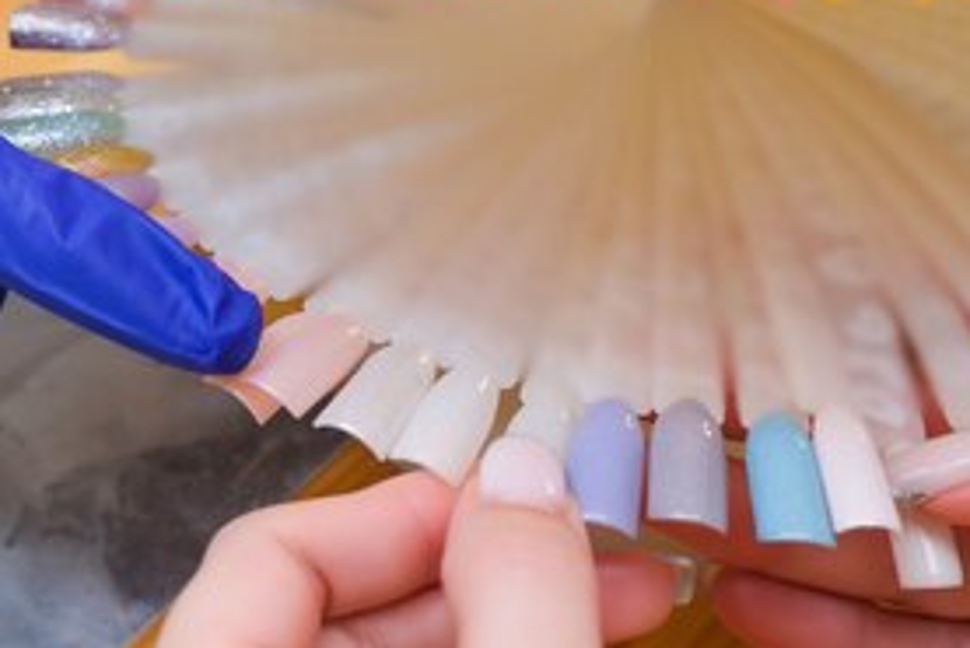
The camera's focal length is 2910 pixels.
For the blue nail tip sample located at x=786, y=485, is its width over 0.03 m?

No

How far off is the blue nail tip sample located at x=786, y=485 from whoever took this picture? [m]

0.410

